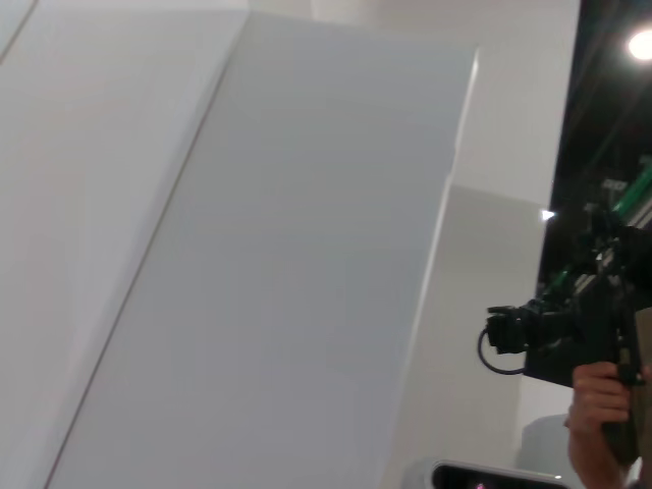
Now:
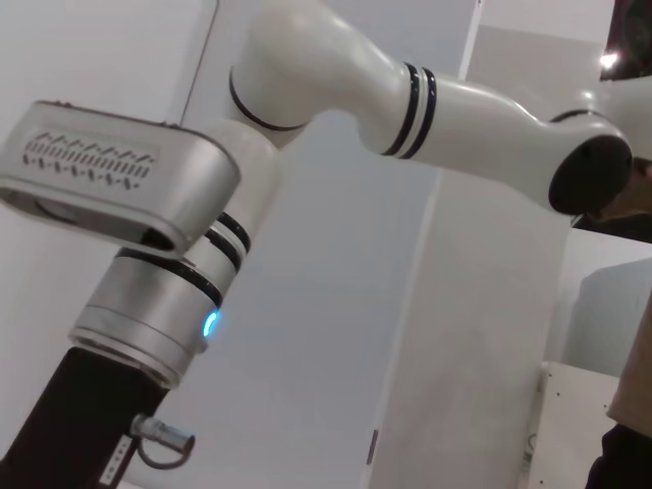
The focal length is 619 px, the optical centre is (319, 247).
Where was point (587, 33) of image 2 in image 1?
[531, 193]
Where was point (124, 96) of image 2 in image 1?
[84, 237]
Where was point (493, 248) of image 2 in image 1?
[446, 400]
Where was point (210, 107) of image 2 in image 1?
[174, 250]
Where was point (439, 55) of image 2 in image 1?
[414, 215]
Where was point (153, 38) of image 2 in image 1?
[122, 178]
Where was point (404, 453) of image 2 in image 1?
out of view
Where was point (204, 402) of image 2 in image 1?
out of view
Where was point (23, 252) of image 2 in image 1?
out of view
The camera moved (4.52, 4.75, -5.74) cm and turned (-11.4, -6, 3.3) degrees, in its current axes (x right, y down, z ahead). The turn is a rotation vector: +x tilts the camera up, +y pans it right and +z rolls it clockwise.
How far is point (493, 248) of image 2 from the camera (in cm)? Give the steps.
Same point in image 1: (446, 400)
Lens distortion: small
Without the rotation = (446, 400) rotated by (11.4, 6, -3.3) degrees = (516, 267)
Disparity in x = 516 - 493 = 23 px
Pixels from centre = 516 - 319 = 197 px
Depth = (focal length * move right - pixels from centre * move ahead) / disparity = (619 * 4.52 - 197 * (-5.74)) / 23 = (2797.88 - (-1130.78)) / 23 = 3928.66 / 23 = 170.8 cm
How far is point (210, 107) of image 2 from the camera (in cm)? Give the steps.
Same point in image 1: (174, 250)
Lens distortion: small
Without the rotation = (174, 250) rotated by (11.4, 6, -3.3) degrees = (236, 133)
Disparity in x = 236 - 210 = 26 px
Pixels from centre = 236 - 319 = -83 px
Depth = (focal length * move right - pixels from centre * move ahead) / disparity = (619 * 4.52 - (-83) * (-5.74)) / 26 = (2797.88 - 476.42) / 26 = 2321.46 / 26 = 89.3 cm
